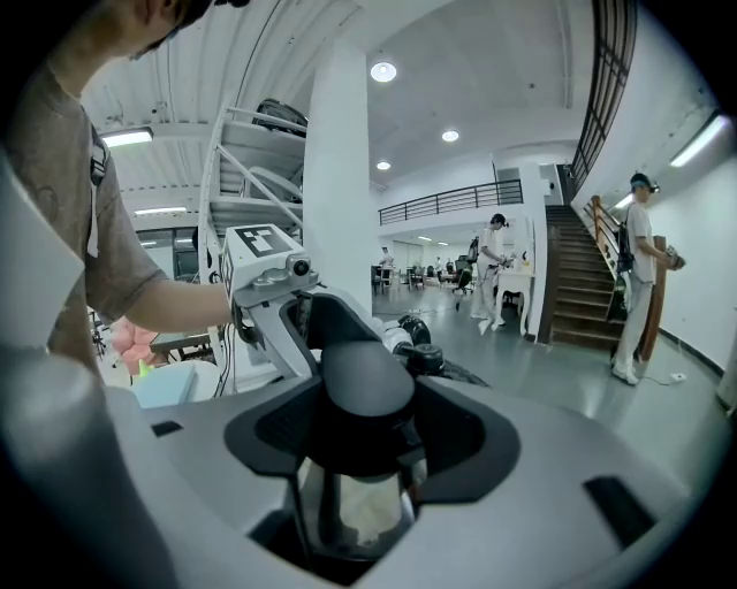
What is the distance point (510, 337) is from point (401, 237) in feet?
19.224

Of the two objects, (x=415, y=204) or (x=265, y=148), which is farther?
(x=415, y=204)

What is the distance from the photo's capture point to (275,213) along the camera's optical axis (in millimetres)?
871

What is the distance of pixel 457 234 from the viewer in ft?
19.420

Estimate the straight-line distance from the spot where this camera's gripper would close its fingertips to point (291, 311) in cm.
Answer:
9.6

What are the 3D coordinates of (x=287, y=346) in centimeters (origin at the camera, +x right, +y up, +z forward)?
(-6.1, -4.3, 12.0)

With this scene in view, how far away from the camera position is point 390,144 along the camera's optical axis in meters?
4.943

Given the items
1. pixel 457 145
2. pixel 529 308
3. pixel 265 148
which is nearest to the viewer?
pixel 265 148

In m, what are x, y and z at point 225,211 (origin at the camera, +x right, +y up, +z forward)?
(-0.729, 0.401, 0.691)

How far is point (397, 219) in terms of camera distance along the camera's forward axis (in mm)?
6818

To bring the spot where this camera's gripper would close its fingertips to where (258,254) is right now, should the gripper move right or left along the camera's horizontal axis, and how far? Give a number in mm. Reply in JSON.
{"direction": "left", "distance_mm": 104}

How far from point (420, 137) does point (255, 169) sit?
6.202 m

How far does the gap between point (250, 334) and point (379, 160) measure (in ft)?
24.998

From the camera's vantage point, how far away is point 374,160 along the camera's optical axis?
585.6 cm

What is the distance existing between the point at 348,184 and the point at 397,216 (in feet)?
22.105

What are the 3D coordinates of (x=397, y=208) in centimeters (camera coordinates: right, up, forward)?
(122.8, 335.6, 674.5)

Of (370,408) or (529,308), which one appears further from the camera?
(529,308)

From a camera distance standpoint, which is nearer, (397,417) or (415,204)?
(397,417)

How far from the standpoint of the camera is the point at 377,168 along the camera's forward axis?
20.480ft

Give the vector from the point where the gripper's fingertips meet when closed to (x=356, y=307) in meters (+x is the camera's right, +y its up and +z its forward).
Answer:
(-0.006, 0.033, 0.082)

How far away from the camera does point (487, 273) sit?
7.157 feet

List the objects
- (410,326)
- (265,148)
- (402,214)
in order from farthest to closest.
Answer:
(402,214) → (410,326) → (265,148)

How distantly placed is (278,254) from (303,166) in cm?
129.4

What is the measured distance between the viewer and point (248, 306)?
5.36 inches

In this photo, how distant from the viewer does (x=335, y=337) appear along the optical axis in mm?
188

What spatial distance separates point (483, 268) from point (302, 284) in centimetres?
266.6

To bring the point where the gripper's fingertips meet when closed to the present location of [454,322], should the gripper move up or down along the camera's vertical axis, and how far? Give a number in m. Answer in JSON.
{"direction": "down", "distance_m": 0.442}
